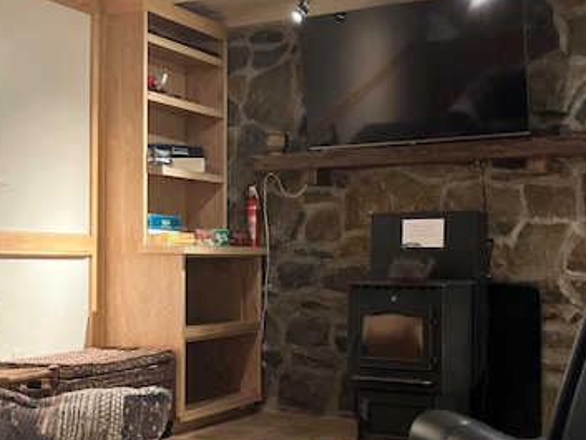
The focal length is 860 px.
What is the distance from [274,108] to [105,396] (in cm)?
433

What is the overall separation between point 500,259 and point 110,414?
3.78 m

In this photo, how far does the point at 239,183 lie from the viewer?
16.8 feet

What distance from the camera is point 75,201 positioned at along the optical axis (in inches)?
174

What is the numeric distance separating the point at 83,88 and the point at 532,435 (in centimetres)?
287

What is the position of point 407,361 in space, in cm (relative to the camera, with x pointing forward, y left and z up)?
(382, -52, -64)

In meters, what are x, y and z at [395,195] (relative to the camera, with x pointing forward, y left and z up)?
(4.67, -0.56, 0.13)

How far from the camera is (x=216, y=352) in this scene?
16.7 feet

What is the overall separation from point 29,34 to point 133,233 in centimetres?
108

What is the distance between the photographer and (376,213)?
179 inches

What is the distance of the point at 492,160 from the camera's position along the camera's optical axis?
4.33 m

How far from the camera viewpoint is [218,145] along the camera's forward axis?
5146 mm

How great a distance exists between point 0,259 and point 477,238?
7.46 ft

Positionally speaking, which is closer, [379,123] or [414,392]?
[414,392]

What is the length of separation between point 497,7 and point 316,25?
992 mm

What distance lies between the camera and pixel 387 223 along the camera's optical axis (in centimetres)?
443

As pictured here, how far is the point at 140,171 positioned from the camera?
4499 mm

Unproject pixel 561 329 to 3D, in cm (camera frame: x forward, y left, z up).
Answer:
(416, -134, -54)

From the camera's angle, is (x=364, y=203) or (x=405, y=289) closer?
(x=405, y=289)

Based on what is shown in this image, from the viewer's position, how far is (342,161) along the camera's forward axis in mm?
4661
